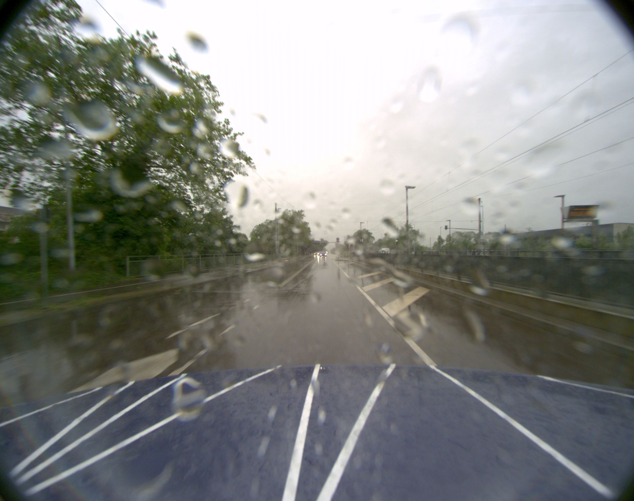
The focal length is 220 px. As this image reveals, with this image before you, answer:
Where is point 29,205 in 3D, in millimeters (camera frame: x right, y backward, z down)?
(-16306, -12573, -2676)

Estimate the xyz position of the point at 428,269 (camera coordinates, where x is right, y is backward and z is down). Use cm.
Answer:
(478, -966, 72)

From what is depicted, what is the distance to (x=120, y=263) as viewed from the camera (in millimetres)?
12954

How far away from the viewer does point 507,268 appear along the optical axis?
5508 mm

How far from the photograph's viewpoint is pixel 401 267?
1321 cm

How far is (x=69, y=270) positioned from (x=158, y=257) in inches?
187

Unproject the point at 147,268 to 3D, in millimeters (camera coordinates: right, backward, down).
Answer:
(-11435, -14889, 1019)

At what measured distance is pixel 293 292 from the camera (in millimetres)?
9304

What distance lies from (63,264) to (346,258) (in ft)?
109

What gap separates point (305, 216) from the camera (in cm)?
6003

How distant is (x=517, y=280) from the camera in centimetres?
519

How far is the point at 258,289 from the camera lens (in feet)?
33.7

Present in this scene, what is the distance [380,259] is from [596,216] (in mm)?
12638

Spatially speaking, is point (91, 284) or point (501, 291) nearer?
point (501, 291)

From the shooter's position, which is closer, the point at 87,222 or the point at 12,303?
the point at 12,303

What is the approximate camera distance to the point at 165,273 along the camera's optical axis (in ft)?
49.3

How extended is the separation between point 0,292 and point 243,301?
332 inches

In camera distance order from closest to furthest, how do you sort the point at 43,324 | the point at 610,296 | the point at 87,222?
the point at 610,296 < the point at 43,324 < the point at 87,222

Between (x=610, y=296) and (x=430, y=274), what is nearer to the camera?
(x=610, y=296)

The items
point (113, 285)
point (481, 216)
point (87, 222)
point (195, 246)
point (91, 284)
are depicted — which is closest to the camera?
point (91, 284)

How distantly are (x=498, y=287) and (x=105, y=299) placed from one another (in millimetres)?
12546

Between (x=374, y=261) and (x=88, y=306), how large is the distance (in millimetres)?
18050

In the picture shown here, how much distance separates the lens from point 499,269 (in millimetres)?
5704
